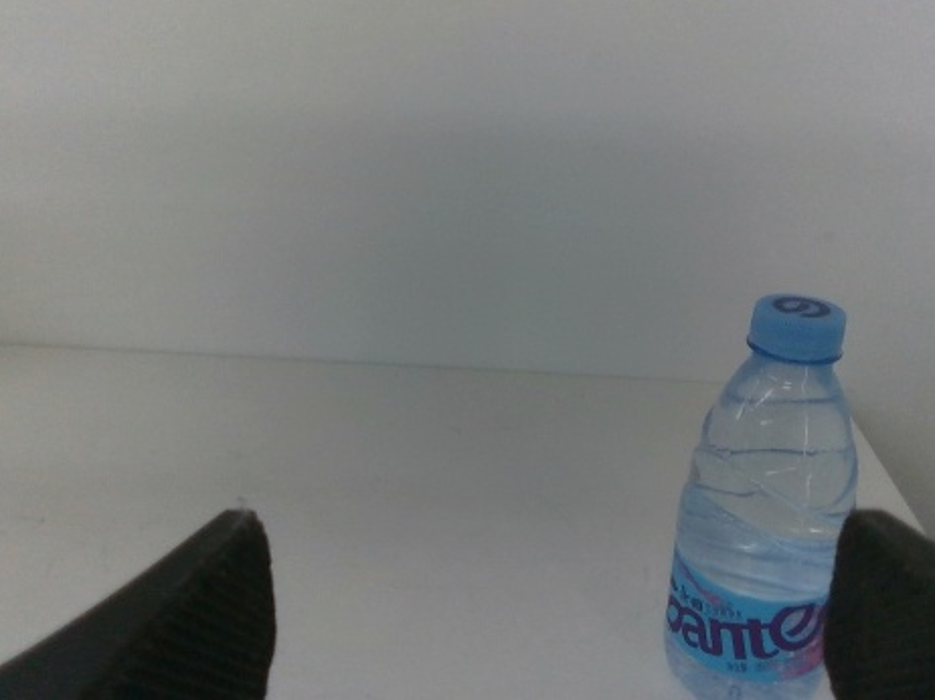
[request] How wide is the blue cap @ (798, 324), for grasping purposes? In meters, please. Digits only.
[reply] 0.030
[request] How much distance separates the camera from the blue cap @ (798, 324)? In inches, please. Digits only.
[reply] 12.2
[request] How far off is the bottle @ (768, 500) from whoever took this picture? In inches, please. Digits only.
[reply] 12.9
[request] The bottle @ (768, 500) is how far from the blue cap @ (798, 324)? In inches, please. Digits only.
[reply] 2.6
